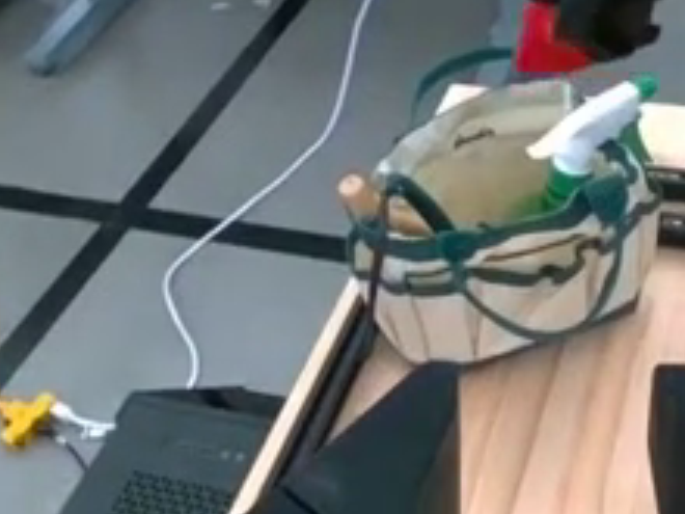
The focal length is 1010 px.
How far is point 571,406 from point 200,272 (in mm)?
1505

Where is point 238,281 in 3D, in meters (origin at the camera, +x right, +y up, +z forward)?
(-0.201, -0.049, 2.066)

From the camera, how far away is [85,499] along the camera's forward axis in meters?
0.88

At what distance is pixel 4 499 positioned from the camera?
176.5cm

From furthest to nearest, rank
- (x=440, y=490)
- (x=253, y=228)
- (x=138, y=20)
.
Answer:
(x=138, y=20), (x=253, y=228), (x=440, y=490)

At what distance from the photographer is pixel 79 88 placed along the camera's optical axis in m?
2.71

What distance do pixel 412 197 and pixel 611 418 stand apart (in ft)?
0.65

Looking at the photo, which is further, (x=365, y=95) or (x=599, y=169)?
(x=365, y=95)

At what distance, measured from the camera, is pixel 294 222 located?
217.2 centimetres

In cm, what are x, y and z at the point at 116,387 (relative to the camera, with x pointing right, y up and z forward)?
(-40.4, -23.8, 190.7)

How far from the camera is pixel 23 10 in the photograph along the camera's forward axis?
10.088 ft

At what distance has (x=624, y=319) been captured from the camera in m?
0.71

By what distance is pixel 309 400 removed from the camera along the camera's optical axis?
27.22 inches

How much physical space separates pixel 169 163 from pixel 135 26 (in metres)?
0.69

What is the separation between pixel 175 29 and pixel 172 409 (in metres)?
2.10

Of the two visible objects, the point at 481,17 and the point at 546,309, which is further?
the point at 481,17

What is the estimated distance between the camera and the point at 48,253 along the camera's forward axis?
2.22 metres

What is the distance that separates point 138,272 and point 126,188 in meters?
0.30

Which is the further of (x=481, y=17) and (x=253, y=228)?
(x=481, y=17)

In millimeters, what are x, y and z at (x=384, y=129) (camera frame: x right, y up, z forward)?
(105, 300, 2372)

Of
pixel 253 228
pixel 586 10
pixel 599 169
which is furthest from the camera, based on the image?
pixel 253 228

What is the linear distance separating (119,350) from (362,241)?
4.714ft

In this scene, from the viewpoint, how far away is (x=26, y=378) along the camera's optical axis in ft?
6.45
